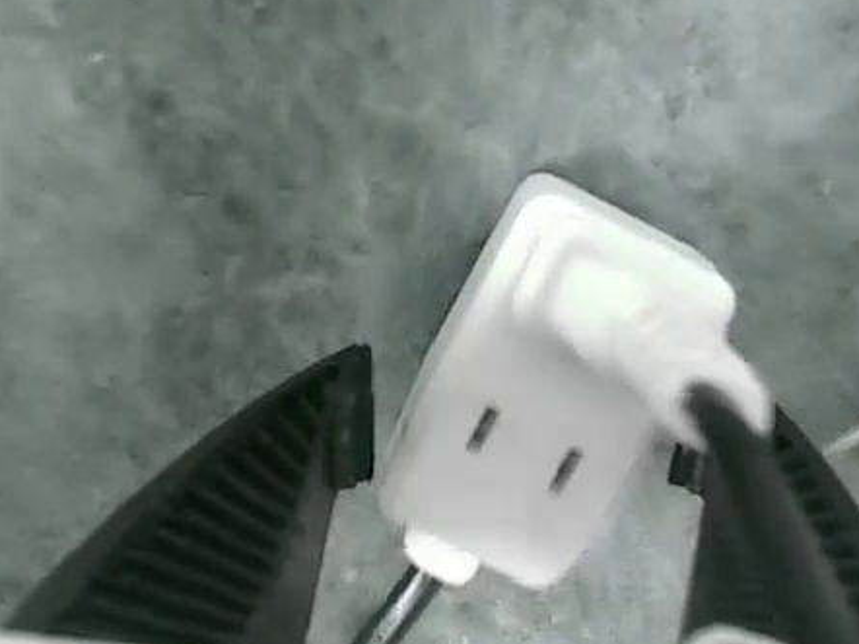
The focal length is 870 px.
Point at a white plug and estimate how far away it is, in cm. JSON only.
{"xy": [585, 316], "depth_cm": 9.9}
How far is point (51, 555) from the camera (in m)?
0.14
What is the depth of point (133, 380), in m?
0.13
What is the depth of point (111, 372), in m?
0.13
